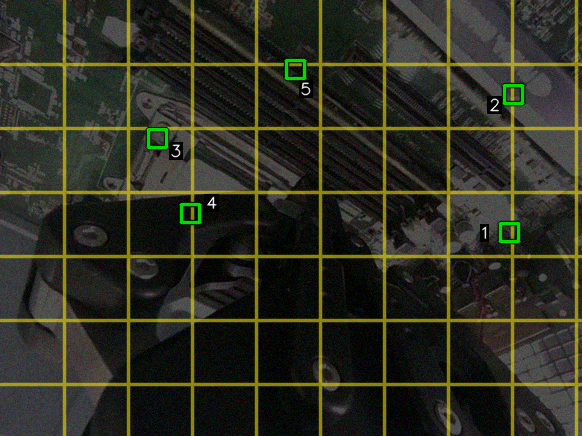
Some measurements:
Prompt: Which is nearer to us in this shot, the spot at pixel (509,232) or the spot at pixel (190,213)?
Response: Of the spot at pixel (509,232) and the spot at pixel (190,213), nearest the camera position is the spot at pixel (190,213).

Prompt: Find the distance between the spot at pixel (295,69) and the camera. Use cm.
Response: The distance between the camera and the spot at pixel (295,69) comes out to 14.1 centimetres.

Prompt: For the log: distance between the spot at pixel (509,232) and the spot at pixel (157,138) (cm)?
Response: Between the spot at pixel (509,232) and the spot at pixel (157,138), the distance is 17.8 centimetres.

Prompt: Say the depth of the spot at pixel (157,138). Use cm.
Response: The estimated depth of the spot at pixel (157,138) from the camera is 16.2 centimetres.

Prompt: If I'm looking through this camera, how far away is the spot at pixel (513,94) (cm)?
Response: Along the camera's viewing axis, the spot at pixel (513,94) is 7.3 centimetres out.

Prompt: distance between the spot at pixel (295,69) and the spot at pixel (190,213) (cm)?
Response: A string stretched from the spot at pixel (295,69) to the spot at pixel (190,213) would measure 8.1 centimetres.

